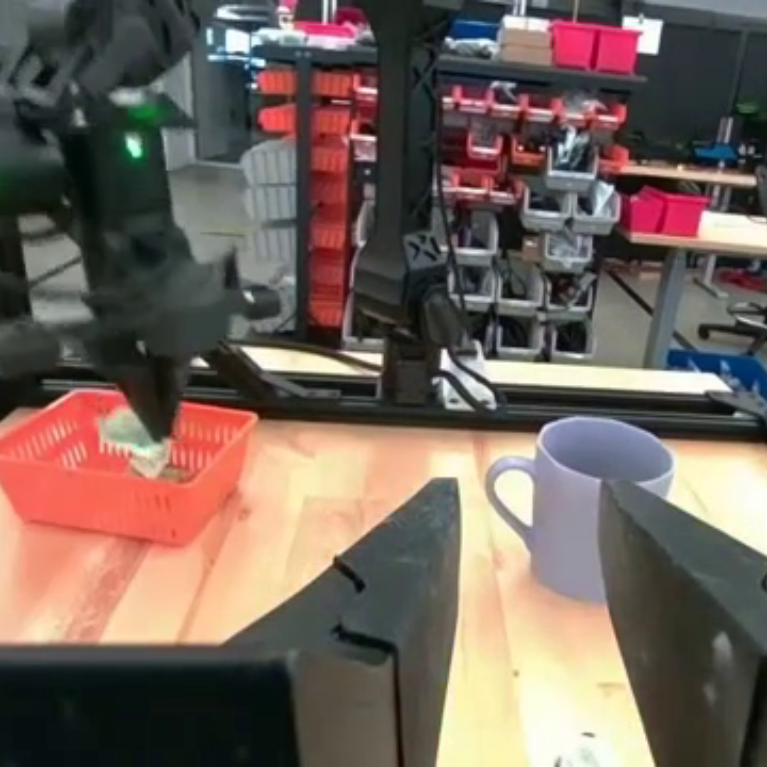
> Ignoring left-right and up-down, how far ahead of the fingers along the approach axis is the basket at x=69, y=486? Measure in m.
0.299m
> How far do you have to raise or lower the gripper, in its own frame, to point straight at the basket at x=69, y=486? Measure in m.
0.161m down
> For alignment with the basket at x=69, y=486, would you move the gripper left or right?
left
